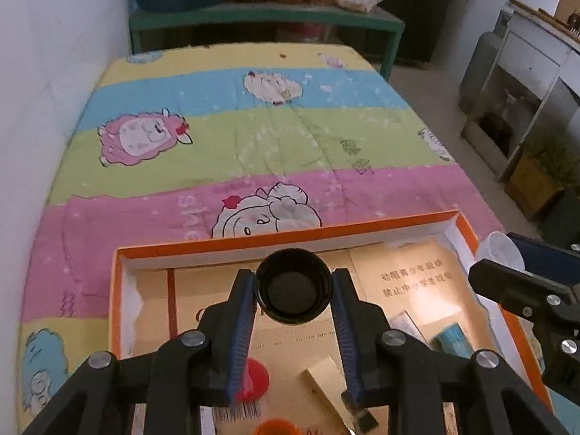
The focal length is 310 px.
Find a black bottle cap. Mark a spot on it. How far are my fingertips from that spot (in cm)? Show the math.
Where the fingertips would meet: at (293, 278), depth: about 13.1 cm
Black bottle cap: at (292, 292), depth: about 11.7 cm
Forward = object depth - fingertip depth = 11.7 - 13.1 = -1.4 cm
Right of the fingertips: about 0.0 cm
Down from the fingertips: about 0.2 cm
Total distance = sqrt(forward^2 + right^2 + down^2) = sqrt((-1.4)^2 + 0.0^2 + 0.2^2) = 1.4 cm
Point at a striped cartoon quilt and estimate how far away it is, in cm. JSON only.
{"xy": [258, 126], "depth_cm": 37.2}
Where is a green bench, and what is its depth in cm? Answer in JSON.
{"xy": [266, 18], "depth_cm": 75.1}
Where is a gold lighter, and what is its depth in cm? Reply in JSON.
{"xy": [332, 394], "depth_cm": 16.5}
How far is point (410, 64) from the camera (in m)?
1.987
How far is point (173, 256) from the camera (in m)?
0.220
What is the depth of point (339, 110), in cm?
42.3
